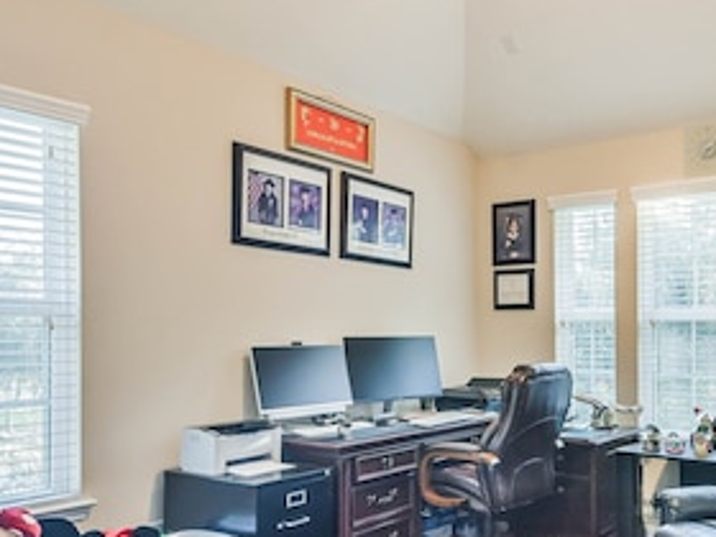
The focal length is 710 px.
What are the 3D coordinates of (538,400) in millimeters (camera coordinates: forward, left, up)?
(3436, -915, -667)

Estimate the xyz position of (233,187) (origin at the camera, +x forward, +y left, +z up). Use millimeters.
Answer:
(3651, 542, 365)

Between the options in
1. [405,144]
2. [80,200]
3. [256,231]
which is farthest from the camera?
[405,144]

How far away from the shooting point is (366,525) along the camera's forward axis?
10.9 feet

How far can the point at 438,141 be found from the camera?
4760 mm

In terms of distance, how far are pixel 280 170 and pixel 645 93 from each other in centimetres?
210

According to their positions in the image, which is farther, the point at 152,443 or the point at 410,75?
the point at 410,75

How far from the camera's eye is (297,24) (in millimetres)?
3713

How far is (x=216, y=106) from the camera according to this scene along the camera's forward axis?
3.62 meters

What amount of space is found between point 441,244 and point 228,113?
65.4 inches

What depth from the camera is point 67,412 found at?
3.05 m

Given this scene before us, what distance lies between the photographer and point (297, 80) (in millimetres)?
3944

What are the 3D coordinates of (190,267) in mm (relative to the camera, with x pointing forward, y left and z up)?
(3463, 707, -12)

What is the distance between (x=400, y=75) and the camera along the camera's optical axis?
4240mm

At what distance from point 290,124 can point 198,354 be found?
49.8 inches

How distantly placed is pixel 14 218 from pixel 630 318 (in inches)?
124

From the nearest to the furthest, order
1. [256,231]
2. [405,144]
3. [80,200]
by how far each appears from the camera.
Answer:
[80,200] → [256,231] → [405,144]

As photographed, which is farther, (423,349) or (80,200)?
(423,349)

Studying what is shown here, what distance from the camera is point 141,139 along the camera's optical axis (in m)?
3.37

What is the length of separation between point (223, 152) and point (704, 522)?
2765 mm

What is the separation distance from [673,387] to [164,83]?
312 cm

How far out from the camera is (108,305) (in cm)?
320
